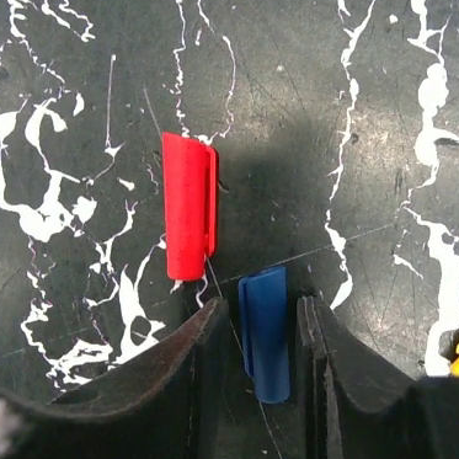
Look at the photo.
Camera's view: is leftward or rightward the way to push the blue pen cap near 261,291 so it ends up touching the red cap near 187,160? leftward
In pixel coordinates with the origin at the top-left and y increasing downward, which has the smaller y value: the blue pen cap near 261,291 or the red cap near 187,160? the red cap
Suppose the red cap near 187,160 slid a tiny bit right within the picture. Would its on-screen distance from the blue pen cap near 261,291 grow? no
If this photo were flipped upside down, would the red cap near 187,160 appear above the blue pen cap near 261,291? no
